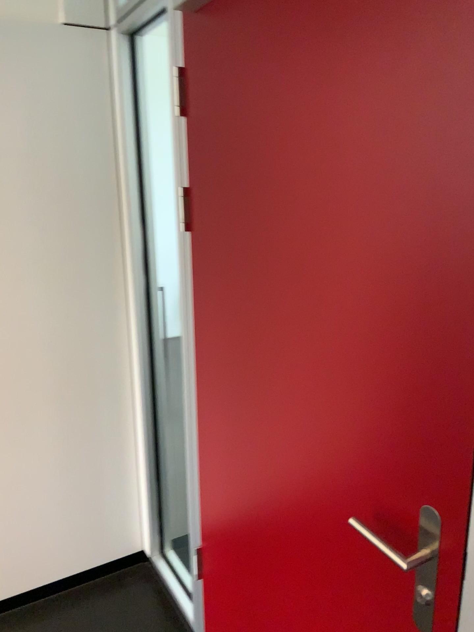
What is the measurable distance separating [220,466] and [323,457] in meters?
0.57

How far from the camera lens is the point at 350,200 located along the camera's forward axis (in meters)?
0.89

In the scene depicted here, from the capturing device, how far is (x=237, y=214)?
4.03 feet

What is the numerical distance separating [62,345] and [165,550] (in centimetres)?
99

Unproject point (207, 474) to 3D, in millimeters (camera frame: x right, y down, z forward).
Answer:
(-88, 506, 1617)

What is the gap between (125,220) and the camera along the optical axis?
1.98 meters

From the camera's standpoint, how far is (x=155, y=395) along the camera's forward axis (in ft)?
6.91

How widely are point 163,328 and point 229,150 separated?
0.96 m

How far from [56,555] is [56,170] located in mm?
1503

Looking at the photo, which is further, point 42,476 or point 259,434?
point 42,476

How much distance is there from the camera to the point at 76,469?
2088 millimetres

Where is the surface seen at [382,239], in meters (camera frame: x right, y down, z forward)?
(0.23, -0.11, 0.83)

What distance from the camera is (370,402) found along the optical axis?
91 cm

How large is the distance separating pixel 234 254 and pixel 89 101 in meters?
0.97

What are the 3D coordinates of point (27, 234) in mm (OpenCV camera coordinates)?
(-721, -257, 1818)

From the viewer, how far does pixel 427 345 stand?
2.56 ft

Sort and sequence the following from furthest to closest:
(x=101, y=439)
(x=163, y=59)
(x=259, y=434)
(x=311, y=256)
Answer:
(x=101, y=439)
(x=163, y=59)
(x=259, y=434)
(x=311, y=256)

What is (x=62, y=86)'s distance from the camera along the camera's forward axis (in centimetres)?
179

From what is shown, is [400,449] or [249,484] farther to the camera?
[249,484]

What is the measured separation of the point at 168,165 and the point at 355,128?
43.1 inches

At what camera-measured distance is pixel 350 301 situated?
0.91 m

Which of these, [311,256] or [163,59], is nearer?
[311,256]

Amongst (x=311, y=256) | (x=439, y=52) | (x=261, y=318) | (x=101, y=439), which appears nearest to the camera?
(x=439, y=52)
